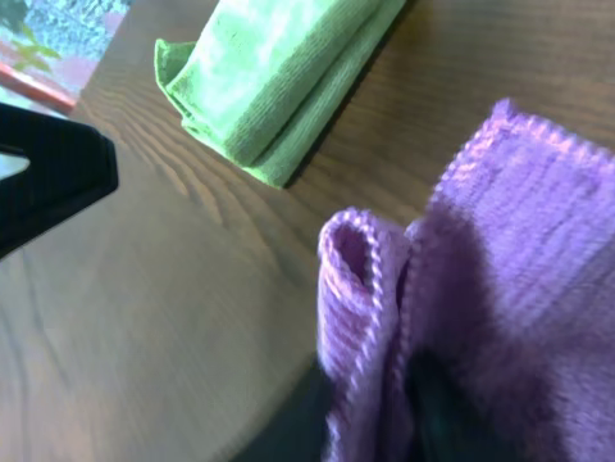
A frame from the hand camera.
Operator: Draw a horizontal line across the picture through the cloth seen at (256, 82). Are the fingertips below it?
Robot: Yes.
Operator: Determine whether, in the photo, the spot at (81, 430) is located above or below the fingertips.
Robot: The spot at (81, 430) appears below the fingertips in the photo.
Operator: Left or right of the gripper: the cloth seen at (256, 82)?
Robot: Going by the photo, left.
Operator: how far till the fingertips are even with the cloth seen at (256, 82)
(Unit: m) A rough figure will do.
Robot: It's 0.18 m.
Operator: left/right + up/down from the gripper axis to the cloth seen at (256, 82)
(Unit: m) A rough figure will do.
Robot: It's 0.07 m to the left and 0.05 m up in the gripper's frame.
